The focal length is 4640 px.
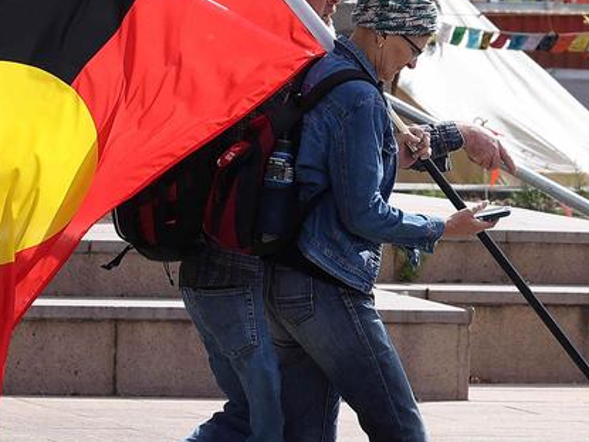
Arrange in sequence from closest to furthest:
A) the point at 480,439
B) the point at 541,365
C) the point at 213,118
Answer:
the point at 213,118
the point at 480,439
the point at 541,365

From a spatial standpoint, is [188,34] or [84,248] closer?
[188,34]

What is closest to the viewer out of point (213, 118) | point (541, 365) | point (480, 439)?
point (213, 118)

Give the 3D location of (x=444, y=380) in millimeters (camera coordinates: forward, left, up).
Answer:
(23578, -761, -805)

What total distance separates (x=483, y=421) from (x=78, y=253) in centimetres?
277

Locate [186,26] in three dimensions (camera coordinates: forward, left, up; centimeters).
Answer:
(1208, 28, 51)

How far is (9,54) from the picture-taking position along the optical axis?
11.9 m

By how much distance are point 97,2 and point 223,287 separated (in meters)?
0.89

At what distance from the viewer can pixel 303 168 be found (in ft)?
39.8

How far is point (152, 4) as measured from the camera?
12.1 meters

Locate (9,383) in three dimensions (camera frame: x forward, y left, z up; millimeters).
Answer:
(22785, 1402, -796)

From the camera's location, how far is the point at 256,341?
487 inches

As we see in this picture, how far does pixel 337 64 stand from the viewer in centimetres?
1225

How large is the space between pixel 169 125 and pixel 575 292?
1371 cm

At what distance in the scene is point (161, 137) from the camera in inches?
466

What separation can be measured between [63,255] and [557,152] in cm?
5061

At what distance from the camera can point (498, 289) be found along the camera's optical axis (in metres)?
25.6

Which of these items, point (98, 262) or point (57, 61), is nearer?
point (57, 61)

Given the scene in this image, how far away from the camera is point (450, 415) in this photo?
2249cm

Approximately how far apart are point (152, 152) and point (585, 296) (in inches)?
542

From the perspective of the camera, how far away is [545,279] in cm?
2611

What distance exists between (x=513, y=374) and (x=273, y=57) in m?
13.5
